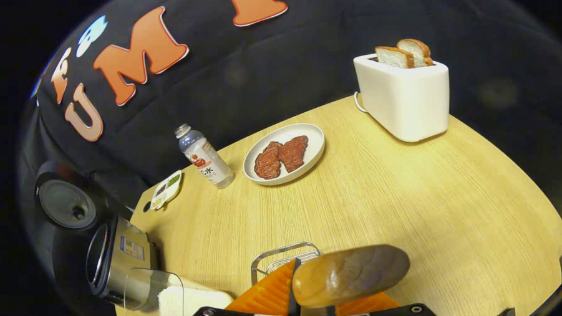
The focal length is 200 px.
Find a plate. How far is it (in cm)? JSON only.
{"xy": [295, 130], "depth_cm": 49.8}
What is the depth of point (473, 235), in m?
0.180
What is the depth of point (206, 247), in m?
0.339
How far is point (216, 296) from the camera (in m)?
0.210
